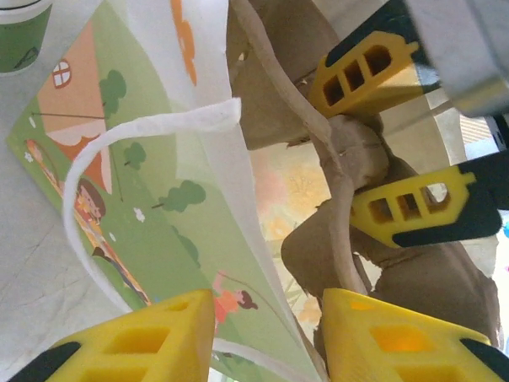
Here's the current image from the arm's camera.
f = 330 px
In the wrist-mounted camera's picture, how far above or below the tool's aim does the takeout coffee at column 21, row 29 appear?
up by 6.8 centimeters
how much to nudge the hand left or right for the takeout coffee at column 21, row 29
left by 15.7 centimeters
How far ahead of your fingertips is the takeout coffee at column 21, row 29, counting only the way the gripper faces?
about 16.5 centimeters
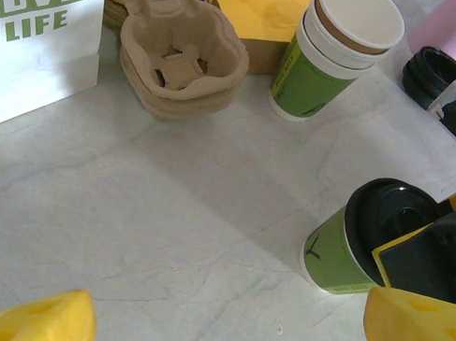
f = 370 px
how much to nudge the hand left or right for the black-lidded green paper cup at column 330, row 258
right by 8.6 centimeters
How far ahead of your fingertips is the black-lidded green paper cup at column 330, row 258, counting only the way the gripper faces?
about 17.4 centimeters
